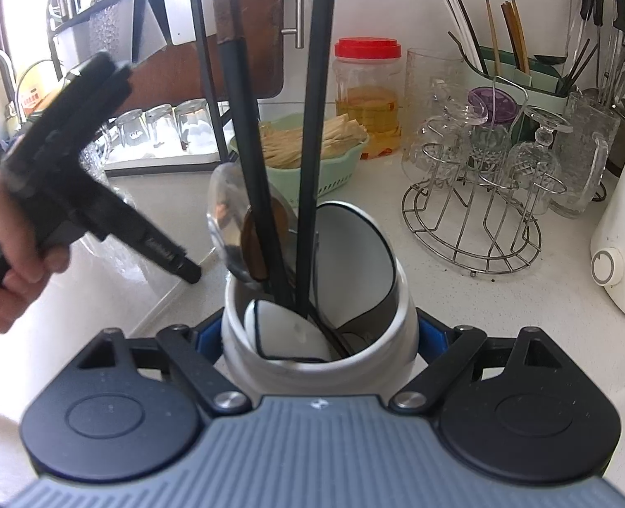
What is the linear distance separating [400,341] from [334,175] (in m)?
0.259

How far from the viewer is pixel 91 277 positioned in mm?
286

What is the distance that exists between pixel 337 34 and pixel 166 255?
0.416 metres

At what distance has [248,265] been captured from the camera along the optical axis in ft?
0.306

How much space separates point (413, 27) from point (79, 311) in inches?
22.58

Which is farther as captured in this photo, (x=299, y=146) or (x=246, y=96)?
(x=299, y=146)

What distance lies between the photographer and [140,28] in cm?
28.1

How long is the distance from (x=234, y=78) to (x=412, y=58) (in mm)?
383

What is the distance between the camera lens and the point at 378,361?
0.091m

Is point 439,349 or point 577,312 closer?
point 439,349

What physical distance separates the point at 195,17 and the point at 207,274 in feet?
0.963

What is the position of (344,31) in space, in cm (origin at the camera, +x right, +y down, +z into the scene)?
(4.7, -33.9, 37.5)

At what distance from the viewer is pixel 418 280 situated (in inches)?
10.35

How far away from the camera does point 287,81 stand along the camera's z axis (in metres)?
0.456

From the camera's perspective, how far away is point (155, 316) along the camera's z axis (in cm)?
25.0

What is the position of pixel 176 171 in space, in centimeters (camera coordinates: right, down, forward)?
(-20.8, -12.3, 42.0)

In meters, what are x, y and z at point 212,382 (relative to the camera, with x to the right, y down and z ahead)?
(-0.024, 0.030, 0.065)

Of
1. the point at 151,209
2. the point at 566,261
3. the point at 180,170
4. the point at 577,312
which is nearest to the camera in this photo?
the point at 577,312

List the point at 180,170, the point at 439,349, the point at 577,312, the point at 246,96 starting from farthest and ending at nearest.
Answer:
the point at 180,170
the point at 577,312
the point at 439,349
the point at 246,96

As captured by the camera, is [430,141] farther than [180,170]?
No

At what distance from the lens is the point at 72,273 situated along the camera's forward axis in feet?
0.954

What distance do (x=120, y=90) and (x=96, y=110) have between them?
0.057 ft

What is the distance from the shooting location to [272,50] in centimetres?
36.0
